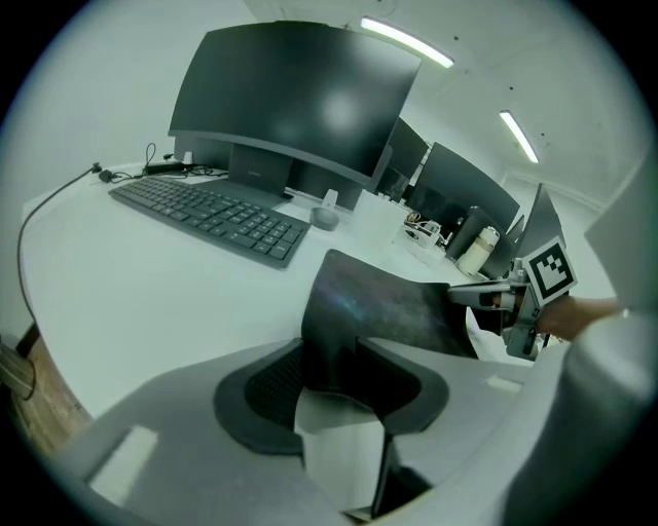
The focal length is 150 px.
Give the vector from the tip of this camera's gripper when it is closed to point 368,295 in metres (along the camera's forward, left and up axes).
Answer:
(0.076, -0.041, 0.013)

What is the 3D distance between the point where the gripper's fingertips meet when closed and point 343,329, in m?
0.023

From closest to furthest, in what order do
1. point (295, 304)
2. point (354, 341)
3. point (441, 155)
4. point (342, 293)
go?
point (354, 341), point (295, 304), point (342, 293), point (441, 155)

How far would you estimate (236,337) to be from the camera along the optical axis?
0.315 feet

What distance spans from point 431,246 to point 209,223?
22.04 inches

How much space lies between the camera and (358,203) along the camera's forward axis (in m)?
0.344

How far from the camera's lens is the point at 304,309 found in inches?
5.50

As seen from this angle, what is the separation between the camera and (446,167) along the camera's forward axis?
22.24 inches

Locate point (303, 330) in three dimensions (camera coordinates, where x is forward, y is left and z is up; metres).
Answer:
(0.117, 0.020, -0.054)

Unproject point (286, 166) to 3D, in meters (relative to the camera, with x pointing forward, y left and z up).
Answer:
(0.335, 0.103, 0.233)

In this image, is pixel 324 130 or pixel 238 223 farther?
pixel 324 130

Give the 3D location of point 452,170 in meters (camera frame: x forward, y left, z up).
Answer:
(0.557, -0.594, 0.444)

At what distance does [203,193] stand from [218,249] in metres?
0.158

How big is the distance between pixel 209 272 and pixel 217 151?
575mm

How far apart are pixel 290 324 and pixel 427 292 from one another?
232mm

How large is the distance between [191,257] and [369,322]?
196 mm

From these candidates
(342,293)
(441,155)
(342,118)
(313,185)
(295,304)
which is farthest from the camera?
(441,155)

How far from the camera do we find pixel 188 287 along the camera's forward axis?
10.7cm

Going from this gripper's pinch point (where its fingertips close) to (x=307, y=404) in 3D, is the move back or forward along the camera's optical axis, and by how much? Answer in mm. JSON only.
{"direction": "back", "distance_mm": 32}

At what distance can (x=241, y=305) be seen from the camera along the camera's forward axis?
0.386 ft

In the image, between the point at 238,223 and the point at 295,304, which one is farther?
the point at 238,223

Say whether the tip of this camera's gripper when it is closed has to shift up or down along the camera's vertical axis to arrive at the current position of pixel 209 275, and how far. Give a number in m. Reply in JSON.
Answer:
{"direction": "up", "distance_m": 0.041}

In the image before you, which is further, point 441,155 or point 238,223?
point 441,155

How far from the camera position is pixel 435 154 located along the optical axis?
1.842 ft

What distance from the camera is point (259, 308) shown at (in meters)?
0.123

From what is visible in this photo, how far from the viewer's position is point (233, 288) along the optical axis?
0.128 metres
